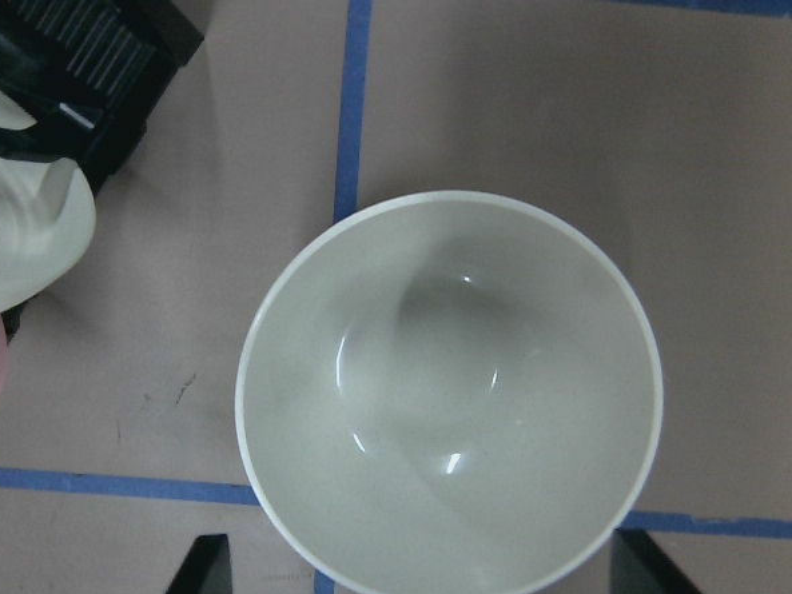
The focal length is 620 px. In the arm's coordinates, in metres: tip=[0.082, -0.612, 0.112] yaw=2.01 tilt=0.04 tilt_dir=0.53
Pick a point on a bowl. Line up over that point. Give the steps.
Bowl: pixel (449, 399)
Where the gripper would land: (394, 410)
Offset right in the picture ≈ 0.024 m
Offset up in the picture ≈ 0.005 m
Picture right, in the arm's axes = (cos(yaw), sin(yaw)) = (cos(2.01), sin(2.01)) = (-0.425, 0.905)
Picture up, in the arm's axes = (-sin(yaw), cos(yaw)) = (-0.905, -0.425)
Move = offset right × picture right + offset up × picture up = 0.024 × (-0.425, 0.905) + 0.005 × (-0.905, -0.425) = (-0.015, 0.020) m
Goal = tip + move = (0.082, -0.612) + (-0.015, 0.020) = (0.067, -0.592) m
Distance to move = √((-0.015)² + 0.020²) = 0.025 m
Lined up to begin with (within 0.02 m)? 0.025 ≥ 0.02, so no
